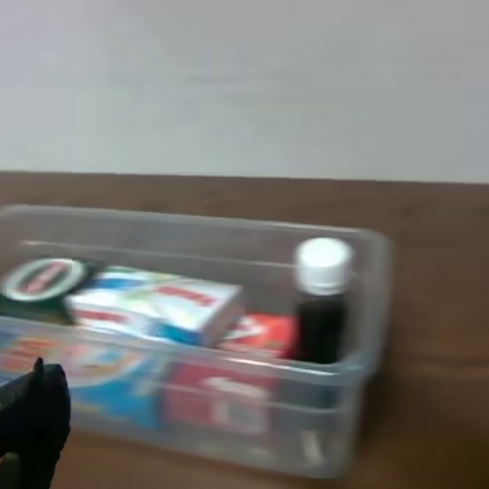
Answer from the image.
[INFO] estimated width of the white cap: 1.1 inches
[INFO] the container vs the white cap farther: the container
